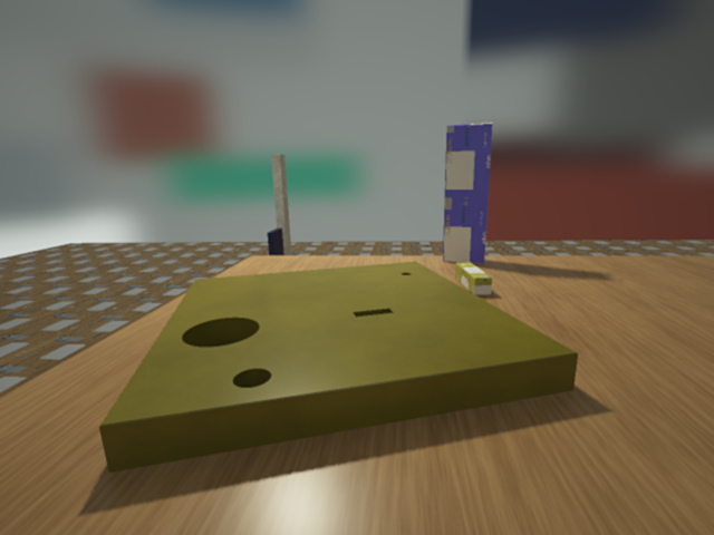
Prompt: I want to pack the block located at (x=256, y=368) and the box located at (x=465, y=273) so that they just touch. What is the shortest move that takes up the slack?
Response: about 0.03 m

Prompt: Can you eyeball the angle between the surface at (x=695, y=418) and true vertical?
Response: about 90°

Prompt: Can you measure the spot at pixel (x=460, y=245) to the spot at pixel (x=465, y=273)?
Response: about 0.10 m

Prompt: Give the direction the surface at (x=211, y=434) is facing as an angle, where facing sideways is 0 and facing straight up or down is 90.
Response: about 0°

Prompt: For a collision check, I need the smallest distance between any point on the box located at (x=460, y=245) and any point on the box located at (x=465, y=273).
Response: about 0.07 m

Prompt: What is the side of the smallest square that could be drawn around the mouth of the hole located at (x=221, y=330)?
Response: about 0.04 m

